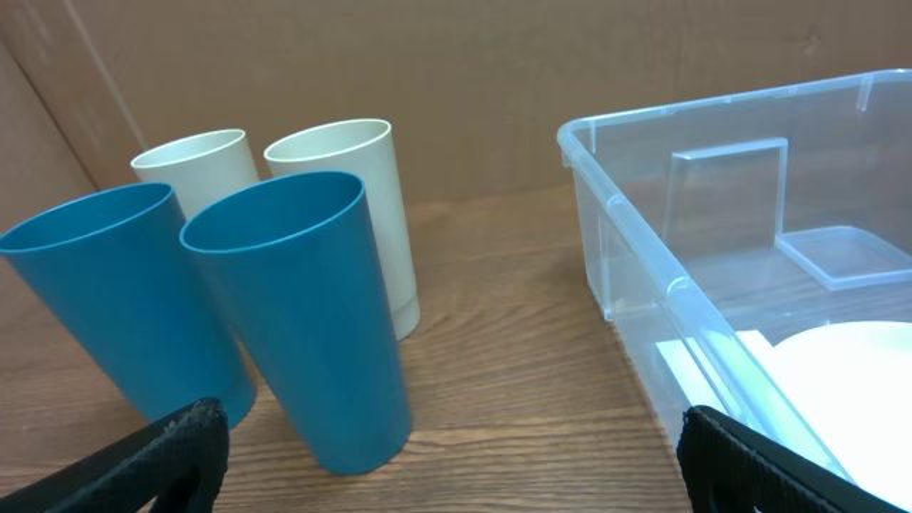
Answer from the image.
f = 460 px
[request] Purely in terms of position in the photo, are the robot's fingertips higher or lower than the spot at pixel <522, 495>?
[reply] In the photo, the robot's fingertips appear higher than the spot at pixel <522, 495>.
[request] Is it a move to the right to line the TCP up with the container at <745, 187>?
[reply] yes
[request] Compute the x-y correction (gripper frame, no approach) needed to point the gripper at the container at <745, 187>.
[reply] Move 0.243 m to the right and 0.044 m down.
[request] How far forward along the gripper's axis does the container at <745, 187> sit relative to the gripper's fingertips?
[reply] Something like 0.303 m.
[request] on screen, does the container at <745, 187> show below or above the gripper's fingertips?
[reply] The container at <745, 187> appears above the gripper's fingertips in the image.
